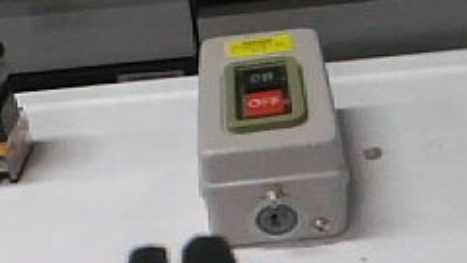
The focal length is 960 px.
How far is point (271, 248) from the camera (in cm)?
39.2
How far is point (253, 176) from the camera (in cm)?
37.6
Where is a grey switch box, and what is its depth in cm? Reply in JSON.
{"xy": [275, 178], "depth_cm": 37.5}
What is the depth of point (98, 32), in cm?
53.3
